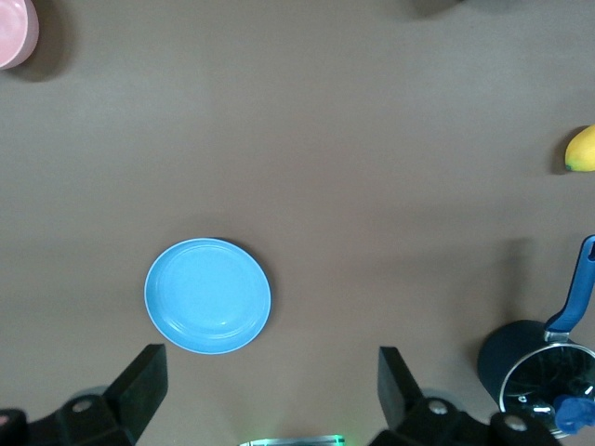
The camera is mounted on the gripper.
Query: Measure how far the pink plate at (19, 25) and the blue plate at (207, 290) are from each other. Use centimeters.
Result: 44.7 centimeters
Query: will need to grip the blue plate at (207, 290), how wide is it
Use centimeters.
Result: 19.8 centimeters
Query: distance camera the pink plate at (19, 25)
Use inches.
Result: 18.8 inches
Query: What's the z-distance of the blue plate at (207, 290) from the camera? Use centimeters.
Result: 58.2 centimeters
